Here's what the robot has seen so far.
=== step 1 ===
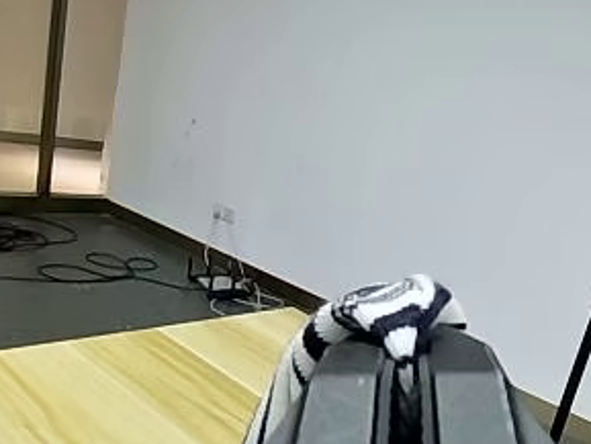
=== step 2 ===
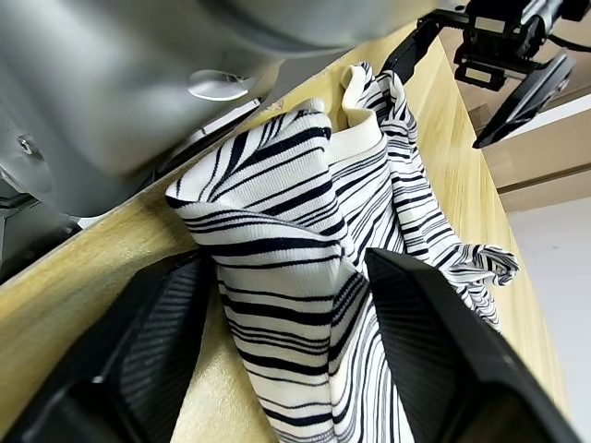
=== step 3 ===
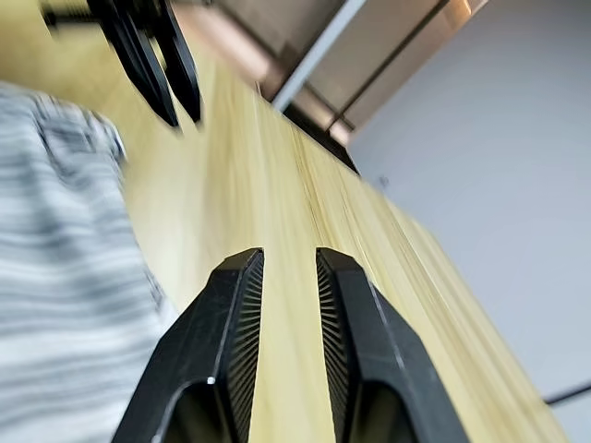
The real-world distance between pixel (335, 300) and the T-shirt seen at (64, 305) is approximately 16 cm.
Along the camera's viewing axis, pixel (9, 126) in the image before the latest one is 8 cm out.
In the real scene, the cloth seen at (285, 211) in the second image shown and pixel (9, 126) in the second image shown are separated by 9 cm, point to point.
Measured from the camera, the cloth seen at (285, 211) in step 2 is 10 cm away.
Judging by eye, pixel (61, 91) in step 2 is 7 cm from the camera.
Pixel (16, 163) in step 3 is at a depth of 18 cm.
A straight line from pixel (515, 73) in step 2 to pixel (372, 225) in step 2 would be 20 cm long.
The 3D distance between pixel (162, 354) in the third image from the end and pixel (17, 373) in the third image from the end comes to 17 cm.
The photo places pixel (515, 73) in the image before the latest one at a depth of 23 cm.
